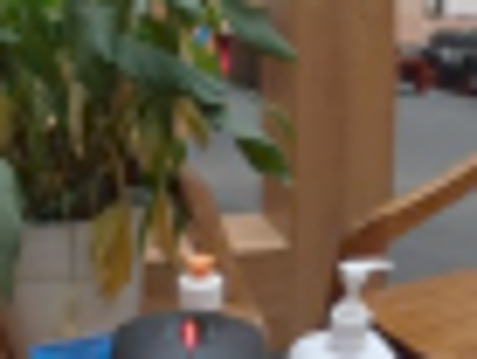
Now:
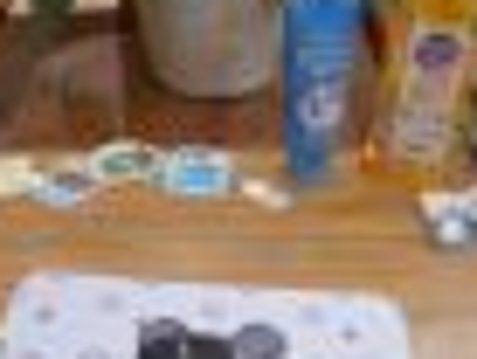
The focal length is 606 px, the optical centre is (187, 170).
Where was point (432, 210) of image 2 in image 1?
out of view
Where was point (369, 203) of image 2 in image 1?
out of view
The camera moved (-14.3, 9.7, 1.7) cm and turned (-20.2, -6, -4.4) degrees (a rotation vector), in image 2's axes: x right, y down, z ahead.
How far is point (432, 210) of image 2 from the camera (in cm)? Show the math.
Match in image 1: out of view, so can't triangulate
Depth ≈ 44.6 cm
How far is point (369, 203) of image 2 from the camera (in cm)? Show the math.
Match in image 1: out of view, so can't triangulate
Depth ≈ 47.5 cm
